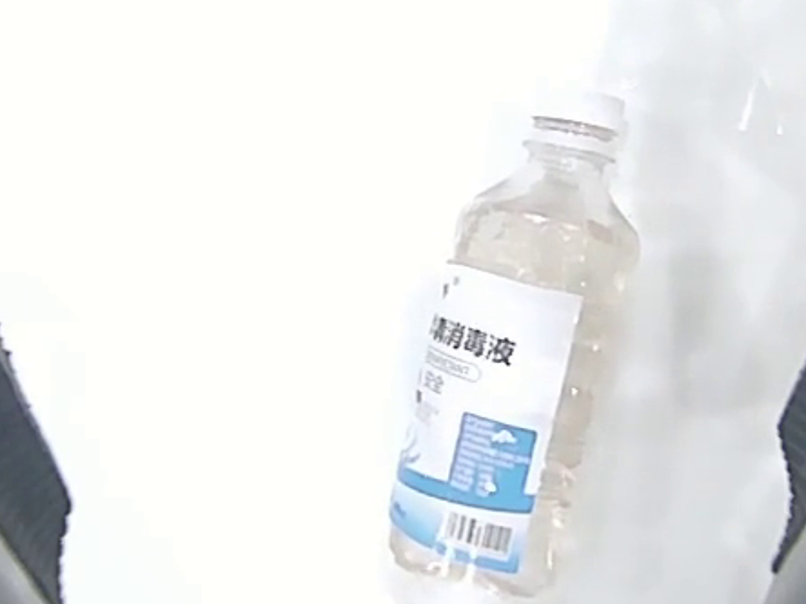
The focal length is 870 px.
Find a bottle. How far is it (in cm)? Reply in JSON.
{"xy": [534, 285], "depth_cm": 26.9}
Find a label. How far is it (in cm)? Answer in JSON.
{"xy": [485, 398], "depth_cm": 26.8}
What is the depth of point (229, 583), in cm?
35.0
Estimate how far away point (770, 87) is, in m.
0.325
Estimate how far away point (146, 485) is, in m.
0.352
